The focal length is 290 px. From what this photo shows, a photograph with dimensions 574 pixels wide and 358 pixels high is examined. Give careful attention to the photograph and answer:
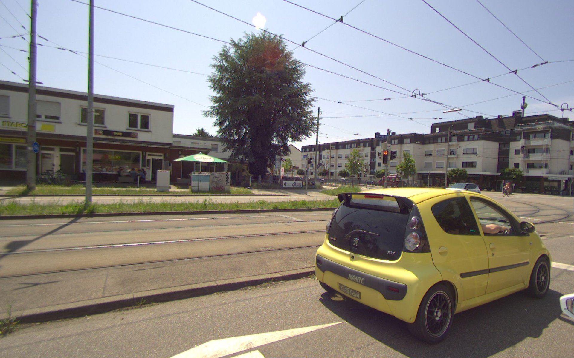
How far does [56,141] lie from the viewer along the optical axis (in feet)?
77.9

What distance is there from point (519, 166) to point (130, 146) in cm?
6786

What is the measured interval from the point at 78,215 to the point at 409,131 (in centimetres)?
7306

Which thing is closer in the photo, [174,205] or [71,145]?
[174,205]

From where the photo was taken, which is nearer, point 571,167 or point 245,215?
point 245,215

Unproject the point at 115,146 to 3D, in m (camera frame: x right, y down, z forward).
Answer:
(-15.20, -2.91, 25.76)

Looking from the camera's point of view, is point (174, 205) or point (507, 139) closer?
point (174, 205)

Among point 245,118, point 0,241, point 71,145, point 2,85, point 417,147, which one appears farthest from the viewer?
point 417,147

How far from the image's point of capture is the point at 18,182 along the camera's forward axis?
19.6 metres

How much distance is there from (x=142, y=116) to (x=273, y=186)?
14.4 meters

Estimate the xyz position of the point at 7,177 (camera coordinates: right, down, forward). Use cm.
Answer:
(-2102, -23, 2198)

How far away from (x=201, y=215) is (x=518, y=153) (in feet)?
226

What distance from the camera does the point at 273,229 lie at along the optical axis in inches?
310

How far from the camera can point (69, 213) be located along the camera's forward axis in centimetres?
861

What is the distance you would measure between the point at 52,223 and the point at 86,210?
144cm

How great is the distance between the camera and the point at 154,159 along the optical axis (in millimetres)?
31712

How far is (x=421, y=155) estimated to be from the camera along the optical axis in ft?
237

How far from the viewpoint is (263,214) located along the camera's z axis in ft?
35.5

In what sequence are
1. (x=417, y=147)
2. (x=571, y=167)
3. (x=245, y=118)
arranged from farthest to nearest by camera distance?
1. (x=417, y=147)
2. (x=571, y=167)
3. (x=245, y=118)

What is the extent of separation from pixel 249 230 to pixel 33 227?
200 inches

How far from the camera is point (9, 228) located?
675 centimetres

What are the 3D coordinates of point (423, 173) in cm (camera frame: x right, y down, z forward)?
(3319, -191, 7300)

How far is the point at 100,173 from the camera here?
25.3m
